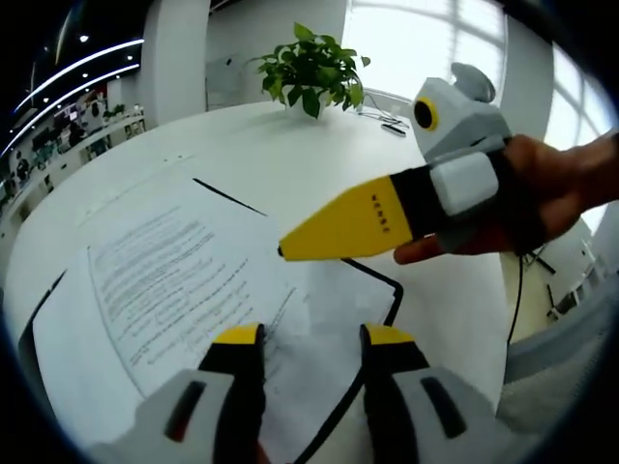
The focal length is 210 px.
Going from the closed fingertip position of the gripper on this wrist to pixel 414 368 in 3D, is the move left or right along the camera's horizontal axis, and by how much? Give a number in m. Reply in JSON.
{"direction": "right", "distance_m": 0.037}

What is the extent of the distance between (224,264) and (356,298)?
0.349 feet

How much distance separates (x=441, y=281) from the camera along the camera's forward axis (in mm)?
173

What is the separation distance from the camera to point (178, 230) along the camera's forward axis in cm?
17.7

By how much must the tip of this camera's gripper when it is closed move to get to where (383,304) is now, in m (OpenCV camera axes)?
(0.049, -0.005, 0.023)

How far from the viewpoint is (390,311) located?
146mm

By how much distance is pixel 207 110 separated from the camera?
8.918 feet

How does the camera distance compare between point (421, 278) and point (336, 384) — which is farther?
point (421, 278)

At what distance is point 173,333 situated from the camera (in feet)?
0.337

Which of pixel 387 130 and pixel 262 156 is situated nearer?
pixel 262 156

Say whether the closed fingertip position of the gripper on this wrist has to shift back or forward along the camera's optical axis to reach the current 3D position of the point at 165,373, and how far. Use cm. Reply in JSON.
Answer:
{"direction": "back", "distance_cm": 3.5}

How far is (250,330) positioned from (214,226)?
4.85 inches

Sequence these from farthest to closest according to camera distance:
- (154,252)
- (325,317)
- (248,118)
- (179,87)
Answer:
(179,87) > (248,118) > (154,252) > (325,317)

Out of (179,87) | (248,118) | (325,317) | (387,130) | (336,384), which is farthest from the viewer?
(179,87)

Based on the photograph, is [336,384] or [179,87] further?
[179,87]

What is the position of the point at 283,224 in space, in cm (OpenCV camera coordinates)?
(-2.9, -0.8, 20.9)

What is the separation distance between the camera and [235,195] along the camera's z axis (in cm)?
24.6

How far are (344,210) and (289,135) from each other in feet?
1.505

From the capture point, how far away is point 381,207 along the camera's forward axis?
73 millimetres

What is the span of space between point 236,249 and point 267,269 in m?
0.035

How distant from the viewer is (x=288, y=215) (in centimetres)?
22.6

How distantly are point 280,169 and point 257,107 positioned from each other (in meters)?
0.811

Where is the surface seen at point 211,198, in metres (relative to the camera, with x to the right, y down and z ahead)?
(-0.122, -0.041, 0.224)

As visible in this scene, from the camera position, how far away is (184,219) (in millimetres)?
190

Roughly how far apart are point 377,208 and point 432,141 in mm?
107

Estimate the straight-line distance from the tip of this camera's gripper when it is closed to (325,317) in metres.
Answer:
0.013

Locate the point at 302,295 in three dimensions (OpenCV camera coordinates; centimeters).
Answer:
(-0.7, 4.4, 13.9)
